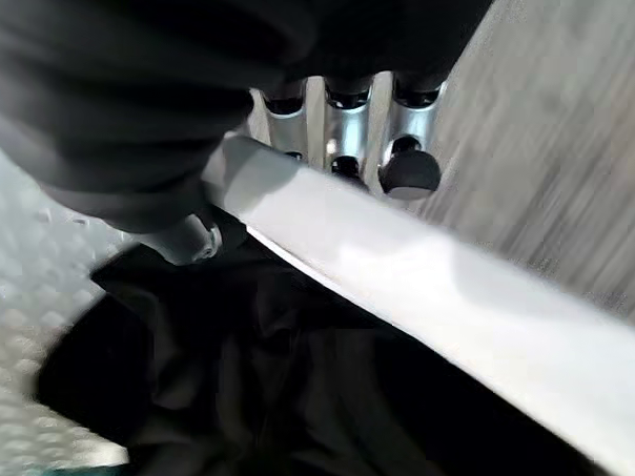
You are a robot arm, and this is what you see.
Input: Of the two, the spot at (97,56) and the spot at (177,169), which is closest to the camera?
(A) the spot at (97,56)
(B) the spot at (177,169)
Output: A
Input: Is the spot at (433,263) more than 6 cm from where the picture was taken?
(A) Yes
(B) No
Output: A
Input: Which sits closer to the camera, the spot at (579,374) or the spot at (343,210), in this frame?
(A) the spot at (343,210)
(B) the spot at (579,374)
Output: B
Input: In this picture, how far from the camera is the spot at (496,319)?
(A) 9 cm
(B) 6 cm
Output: B
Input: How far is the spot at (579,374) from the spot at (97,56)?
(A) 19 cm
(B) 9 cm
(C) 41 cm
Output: B
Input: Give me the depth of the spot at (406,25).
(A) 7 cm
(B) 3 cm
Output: A
